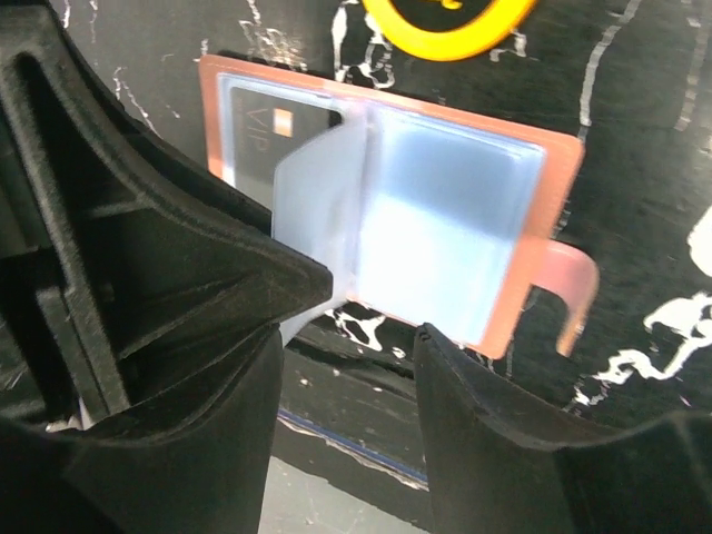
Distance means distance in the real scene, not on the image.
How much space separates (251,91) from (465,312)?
0.132 metres

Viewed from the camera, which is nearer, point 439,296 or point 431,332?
point 431,332

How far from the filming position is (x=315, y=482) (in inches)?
14.21

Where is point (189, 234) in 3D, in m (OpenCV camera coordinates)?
(-0.045, -0.009, 0.129)

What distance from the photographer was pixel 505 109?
0.564 feet

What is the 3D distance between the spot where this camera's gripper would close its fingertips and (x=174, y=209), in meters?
0.063

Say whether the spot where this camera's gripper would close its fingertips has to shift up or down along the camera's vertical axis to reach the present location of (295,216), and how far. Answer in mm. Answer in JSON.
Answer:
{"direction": "up", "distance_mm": 38}

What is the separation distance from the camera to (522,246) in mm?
186

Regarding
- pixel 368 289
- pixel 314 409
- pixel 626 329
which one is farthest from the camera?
pixel 314 409

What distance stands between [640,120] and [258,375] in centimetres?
14.3

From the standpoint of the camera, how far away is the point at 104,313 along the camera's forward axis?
123 millimetres

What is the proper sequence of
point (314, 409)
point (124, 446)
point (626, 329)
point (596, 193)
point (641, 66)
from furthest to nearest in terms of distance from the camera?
point (314, 409) > point (626, 329) > point (596, 193) > point (641, 66) > point (124, 446)

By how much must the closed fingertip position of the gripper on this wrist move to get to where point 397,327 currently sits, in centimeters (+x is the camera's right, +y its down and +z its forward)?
(2.4, 1.0, 9.8)

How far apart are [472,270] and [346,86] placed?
90 millimetres

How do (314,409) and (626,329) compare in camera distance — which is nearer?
(626,329)

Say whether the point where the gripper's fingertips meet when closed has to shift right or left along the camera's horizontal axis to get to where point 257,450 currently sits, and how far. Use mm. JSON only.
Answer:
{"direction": "left", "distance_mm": 19}

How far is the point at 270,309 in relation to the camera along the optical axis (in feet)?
0.528

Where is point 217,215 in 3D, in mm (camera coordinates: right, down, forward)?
(-38, -14, 133)

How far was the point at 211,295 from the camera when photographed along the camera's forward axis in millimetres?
141

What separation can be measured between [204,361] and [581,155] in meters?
0.144

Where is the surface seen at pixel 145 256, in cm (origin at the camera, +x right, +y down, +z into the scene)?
(-5.5, -0.3, 12.6)

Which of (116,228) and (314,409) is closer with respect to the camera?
(116,228)

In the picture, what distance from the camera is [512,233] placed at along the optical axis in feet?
0.606

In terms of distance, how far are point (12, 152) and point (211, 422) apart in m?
0.067

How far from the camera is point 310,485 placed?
1.205 ft

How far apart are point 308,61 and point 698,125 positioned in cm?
13.8

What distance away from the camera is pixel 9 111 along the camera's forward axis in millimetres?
86
